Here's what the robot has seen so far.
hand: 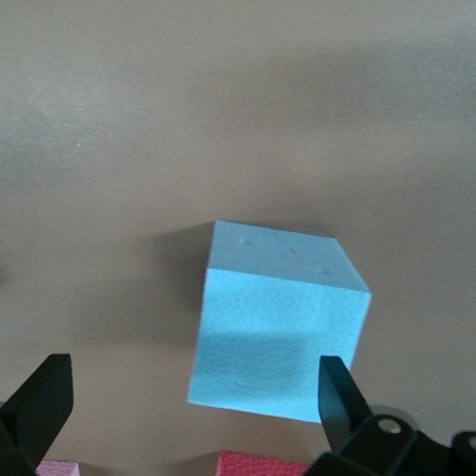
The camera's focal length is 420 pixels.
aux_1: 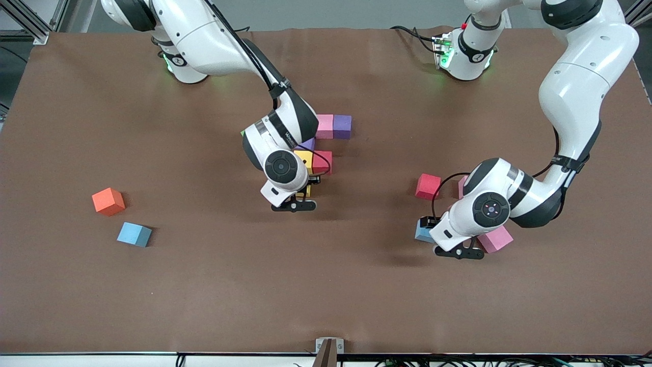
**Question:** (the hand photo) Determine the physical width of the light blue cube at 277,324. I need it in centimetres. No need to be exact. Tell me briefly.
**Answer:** 6 centimeters

